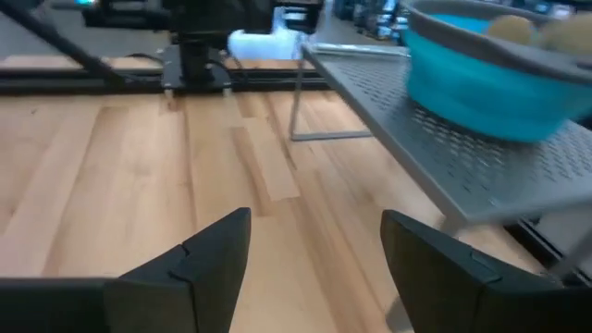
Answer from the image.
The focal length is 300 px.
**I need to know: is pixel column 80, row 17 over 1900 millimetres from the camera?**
no

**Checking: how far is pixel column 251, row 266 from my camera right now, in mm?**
308 millimetres

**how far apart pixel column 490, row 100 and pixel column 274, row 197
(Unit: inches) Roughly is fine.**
10 inches

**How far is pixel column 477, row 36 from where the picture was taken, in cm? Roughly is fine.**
19 centimetres

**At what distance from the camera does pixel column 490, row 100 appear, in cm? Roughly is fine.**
22 centimetres

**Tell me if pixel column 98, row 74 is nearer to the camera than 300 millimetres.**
no

